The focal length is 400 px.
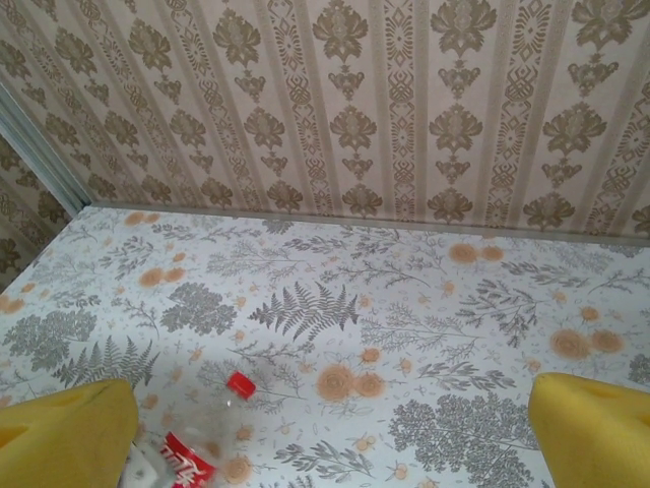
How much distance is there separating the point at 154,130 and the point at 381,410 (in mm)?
576

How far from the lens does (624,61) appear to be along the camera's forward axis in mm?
423

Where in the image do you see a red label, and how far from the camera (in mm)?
(188, 460), 387 mm

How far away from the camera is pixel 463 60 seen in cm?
46.6

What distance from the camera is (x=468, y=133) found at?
53.1 centimetres

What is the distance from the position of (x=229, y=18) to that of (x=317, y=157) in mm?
225

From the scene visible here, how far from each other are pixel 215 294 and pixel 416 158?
36.6 centimetres

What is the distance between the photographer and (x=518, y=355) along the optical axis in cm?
46.9

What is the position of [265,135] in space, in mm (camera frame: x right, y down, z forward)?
(-98, -170, 625)

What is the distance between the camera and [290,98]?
22.26 inches

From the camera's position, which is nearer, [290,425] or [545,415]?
[545,415]

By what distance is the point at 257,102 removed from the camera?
584mm

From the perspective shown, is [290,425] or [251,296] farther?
[251,296]

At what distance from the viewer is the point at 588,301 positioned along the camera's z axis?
501 mm

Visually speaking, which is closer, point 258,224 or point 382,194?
point 382,194

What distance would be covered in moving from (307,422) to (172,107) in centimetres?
51.4

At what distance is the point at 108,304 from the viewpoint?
63.3 centimetres

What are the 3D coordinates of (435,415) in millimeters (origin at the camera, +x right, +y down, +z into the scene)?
(119, 190, 438)
